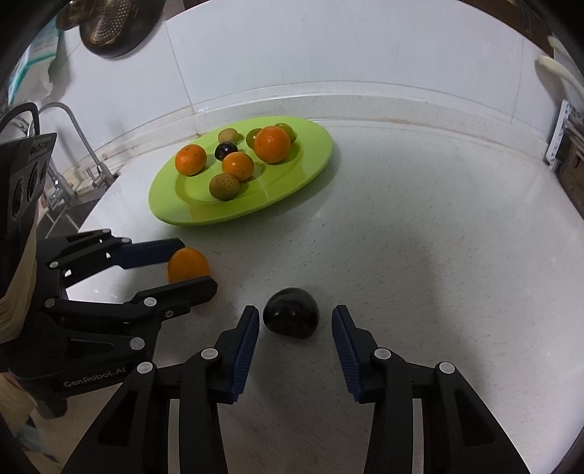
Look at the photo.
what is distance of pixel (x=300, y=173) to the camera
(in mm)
about 190 millimetres
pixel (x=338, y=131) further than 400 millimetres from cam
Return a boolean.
false
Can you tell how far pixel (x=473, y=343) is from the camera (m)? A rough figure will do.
about 0.10 metres
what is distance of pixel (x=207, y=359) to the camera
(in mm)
about 71 millimetres
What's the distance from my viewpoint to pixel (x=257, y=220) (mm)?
about 185 millimetres
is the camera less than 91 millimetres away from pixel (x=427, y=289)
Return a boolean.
false
